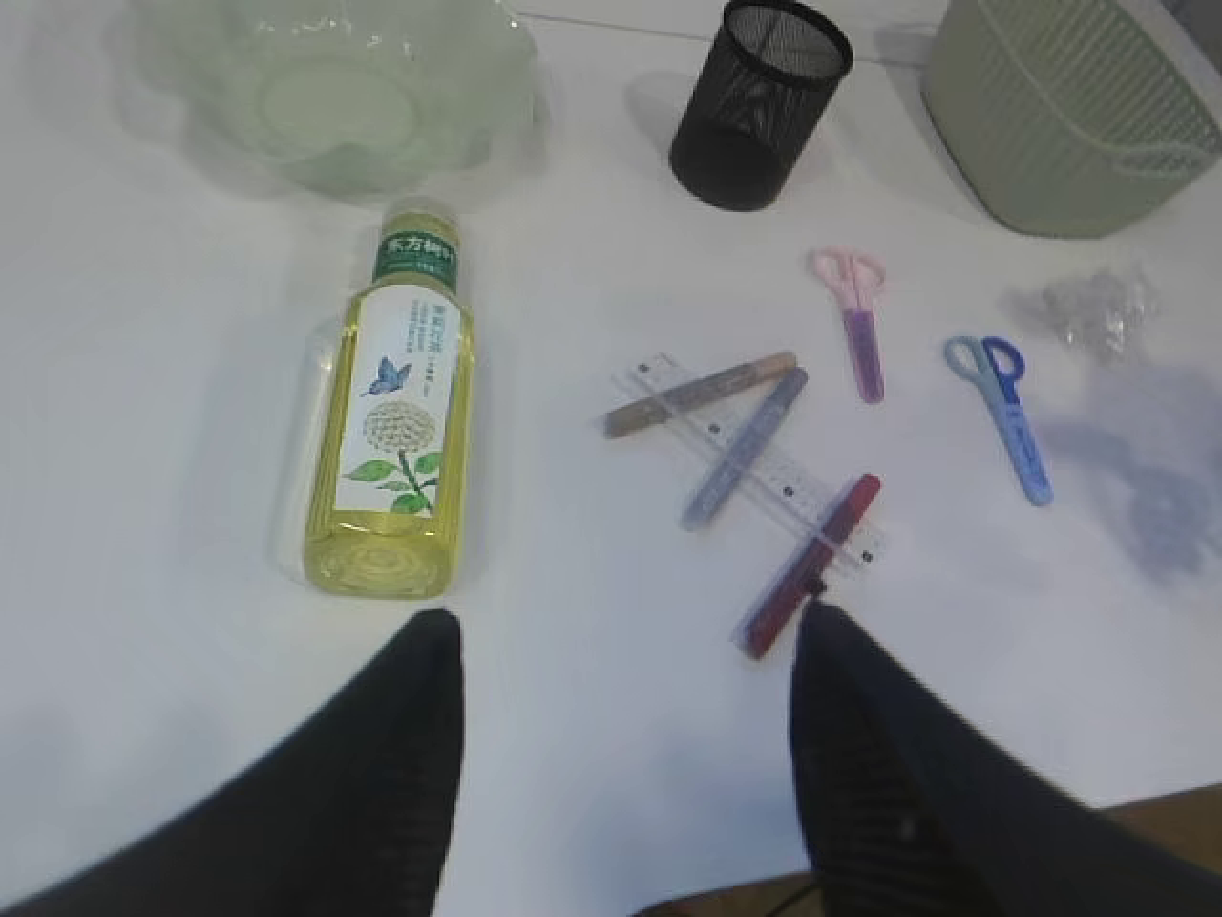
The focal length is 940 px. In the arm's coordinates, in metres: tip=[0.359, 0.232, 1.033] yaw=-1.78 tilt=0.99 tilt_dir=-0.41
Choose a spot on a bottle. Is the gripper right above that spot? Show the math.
Bottle: pixel (384, 526)
Where the gripper would land: below the image
Error right in the image: about -0.028 m
Error up in the image: about 0.125 m
Image right, in the arm's axes = (cos(yaw), sin(yaw)) = (cos(-1.78), sin(-1.78)) = (-0.208, -0.978)
Image up, in the arm's axes = (-sin(yaw), cos(yaw)) = (0.978, -0.208)
Move = error right * image right + error up * image up = -0.028 * (-0.208, -0.978) + 0.125 * (0.978, -0.208) = (0.128, 0.001) m
Target = tip + move = (0.359, 0.232) + (0.128, 0.001) = (0.487, 0.233) m
Distance to move = sqrt(0.128^2 + 0.001^2) = 0.128 m
Lined up (within 0.02 m)? 0.128 >= 0.02, so no
